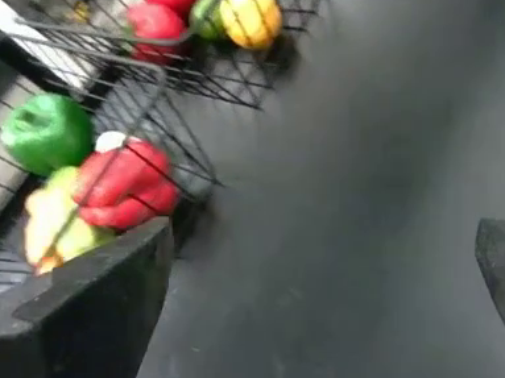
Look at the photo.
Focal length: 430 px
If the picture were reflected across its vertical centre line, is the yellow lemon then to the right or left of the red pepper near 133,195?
left
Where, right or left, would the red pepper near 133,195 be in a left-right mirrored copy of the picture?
right
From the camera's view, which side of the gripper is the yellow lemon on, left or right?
left
